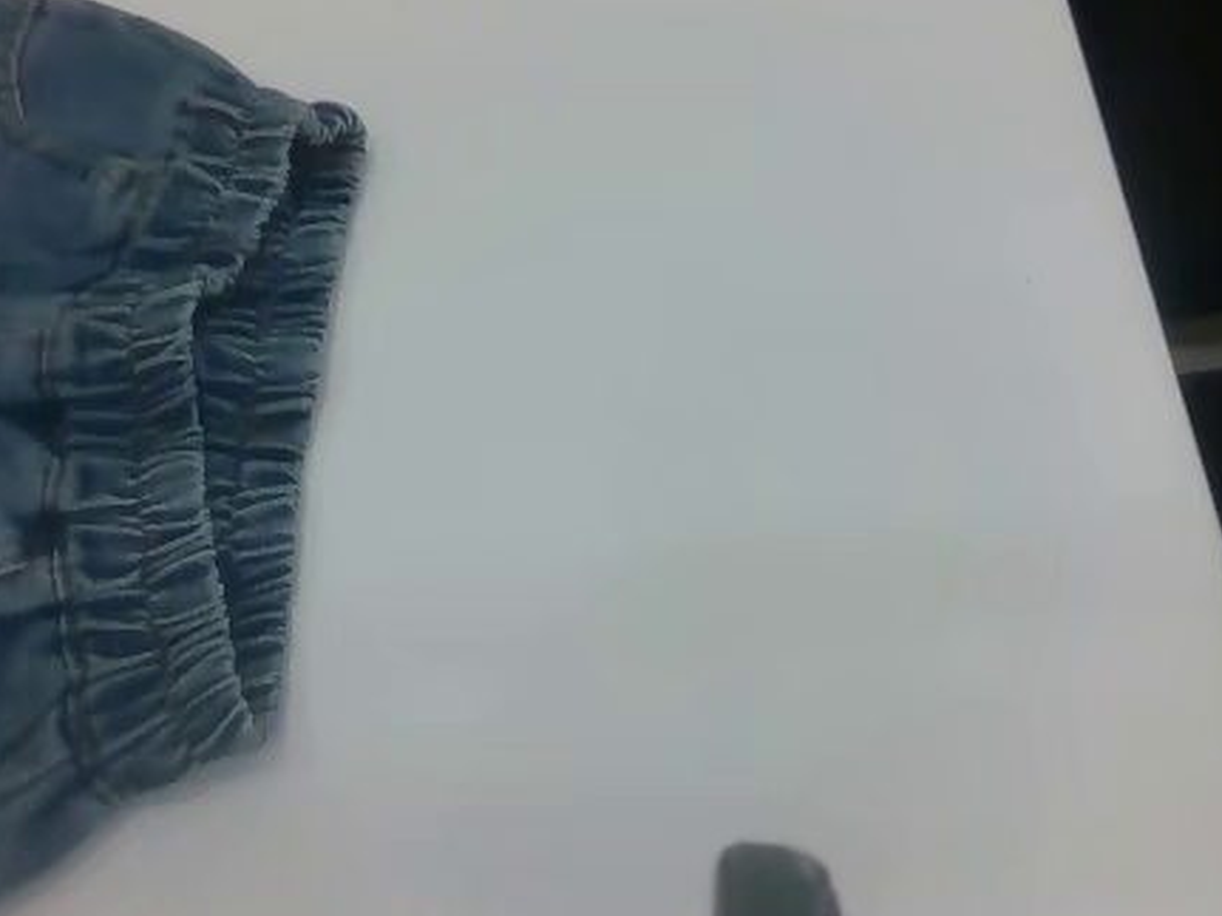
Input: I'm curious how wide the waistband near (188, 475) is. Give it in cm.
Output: It's about 6.6 cm across.
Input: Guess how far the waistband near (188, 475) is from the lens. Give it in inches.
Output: Depth: 18.3 in.
